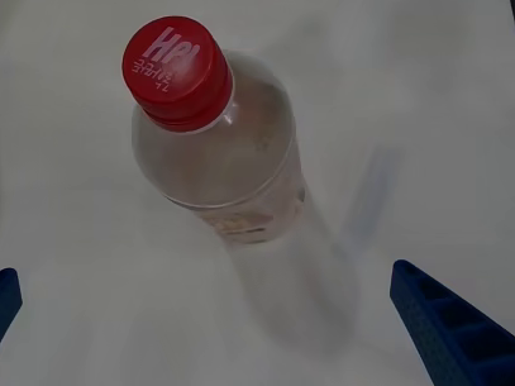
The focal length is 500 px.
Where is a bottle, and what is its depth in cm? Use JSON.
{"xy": [230, 143], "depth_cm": 17.8}
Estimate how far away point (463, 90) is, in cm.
33.4
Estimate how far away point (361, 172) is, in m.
0.33
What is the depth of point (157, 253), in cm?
34.5
